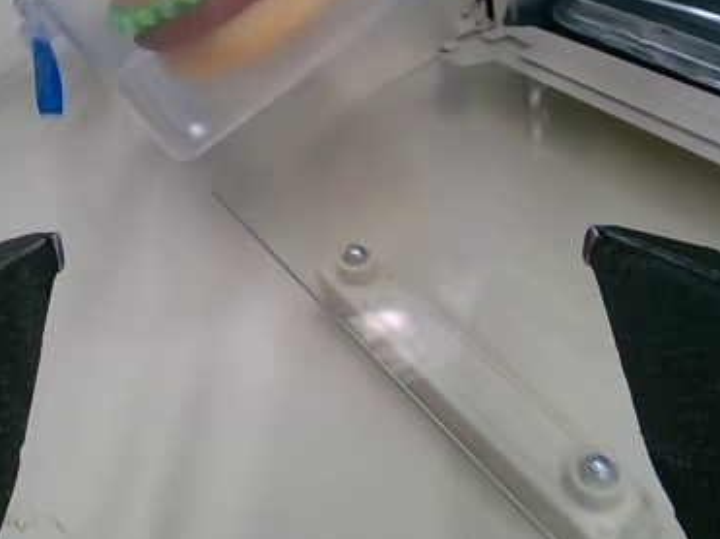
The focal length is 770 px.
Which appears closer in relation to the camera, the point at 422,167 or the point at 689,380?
the point at 689,380

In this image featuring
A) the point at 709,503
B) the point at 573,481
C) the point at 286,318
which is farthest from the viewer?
the point at 286,318

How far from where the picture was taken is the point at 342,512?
223 mm

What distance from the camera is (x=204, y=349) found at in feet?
0.902

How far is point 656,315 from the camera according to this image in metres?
0.089

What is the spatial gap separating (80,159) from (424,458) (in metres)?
0.243

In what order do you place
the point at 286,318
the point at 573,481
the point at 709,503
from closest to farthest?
1. the point at 709,503
2. the point at 573,481
3. the point at 286,318

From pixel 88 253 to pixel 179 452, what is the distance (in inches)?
4.63

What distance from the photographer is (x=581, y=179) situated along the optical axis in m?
0.296

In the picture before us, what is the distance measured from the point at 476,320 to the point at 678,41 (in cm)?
13.8

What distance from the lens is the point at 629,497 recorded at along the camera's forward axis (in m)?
0.209

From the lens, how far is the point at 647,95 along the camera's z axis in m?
0.276

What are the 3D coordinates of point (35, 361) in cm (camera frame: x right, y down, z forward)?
(-3.9, 1.1, 9.1)

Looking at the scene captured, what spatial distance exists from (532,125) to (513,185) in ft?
0.124

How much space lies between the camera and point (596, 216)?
0.280 metres

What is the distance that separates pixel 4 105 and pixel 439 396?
332mm

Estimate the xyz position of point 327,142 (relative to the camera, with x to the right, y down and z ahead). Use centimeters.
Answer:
(-1.6, -5.8, 34.6)

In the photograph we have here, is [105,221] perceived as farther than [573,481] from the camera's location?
Yes

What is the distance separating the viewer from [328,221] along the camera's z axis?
30.8 centimetres

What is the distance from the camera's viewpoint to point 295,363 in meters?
0.263

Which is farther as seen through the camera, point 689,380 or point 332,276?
point 332,276

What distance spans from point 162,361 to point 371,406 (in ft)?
0.264

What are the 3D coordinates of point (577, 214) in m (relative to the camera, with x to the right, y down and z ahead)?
(0.078, -0.021, 0.283)
